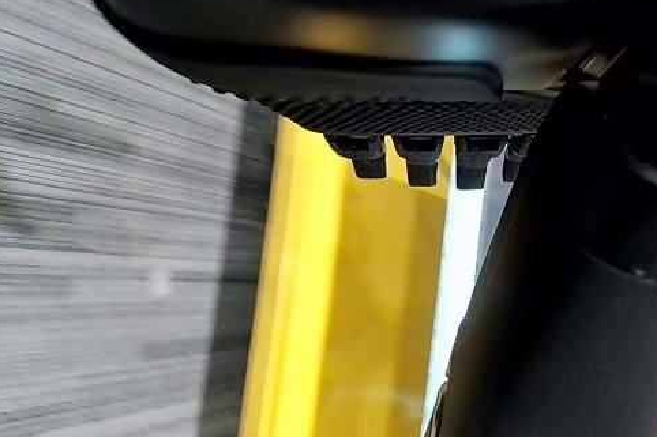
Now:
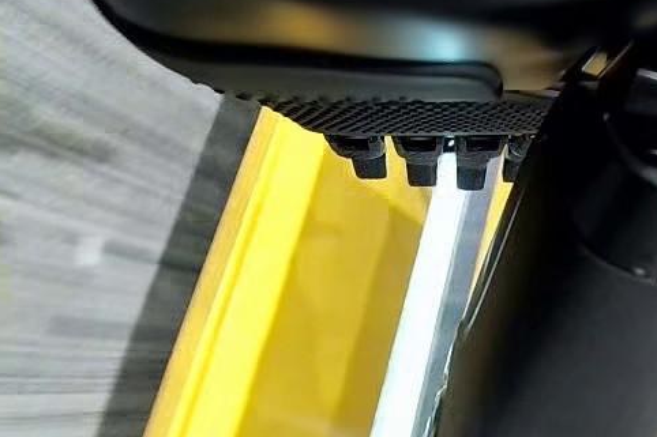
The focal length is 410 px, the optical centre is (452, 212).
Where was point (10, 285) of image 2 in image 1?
[98, 328]
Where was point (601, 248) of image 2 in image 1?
on the gripper
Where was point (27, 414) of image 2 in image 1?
[138, 429]
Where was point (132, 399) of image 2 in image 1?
[220, 398]
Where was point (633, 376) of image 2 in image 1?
on the gripper
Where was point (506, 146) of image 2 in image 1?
on the gripper
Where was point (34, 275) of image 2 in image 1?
[116, 316]
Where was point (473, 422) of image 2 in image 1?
on the gripper
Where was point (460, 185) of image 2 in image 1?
on the gripper
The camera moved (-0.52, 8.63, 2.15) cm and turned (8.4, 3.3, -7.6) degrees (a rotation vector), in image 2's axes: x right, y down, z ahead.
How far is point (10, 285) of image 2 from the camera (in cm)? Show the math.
Same point in image 1: (98, 328)
Lens distortion: too large to triangulate
Depth by eye ≈ 51.2 cm
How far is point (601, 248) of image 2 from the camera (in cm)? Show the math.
Same point in image 1: it moves with the camera, so can't triangulate
Depth by eye ≈ 6.4 cm
